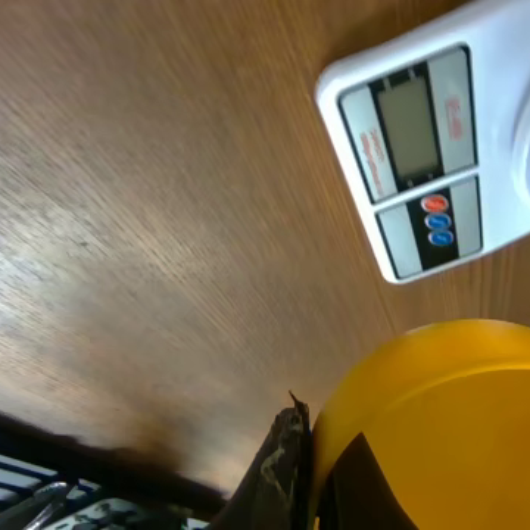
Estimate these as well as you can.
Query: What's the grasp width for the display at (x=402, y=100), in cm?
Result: About 2.1 centimeters
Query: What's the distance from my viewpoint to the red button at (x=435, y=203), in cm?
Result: About 25.3 centimeters
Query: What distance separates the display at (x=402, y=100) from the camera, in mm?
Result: About 201 millimeters
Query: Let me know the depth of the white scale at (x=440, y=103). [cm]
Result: About 20.6 centimeters
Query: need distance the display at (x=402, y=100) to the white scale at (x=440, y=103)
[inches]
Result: About 0.7 inches
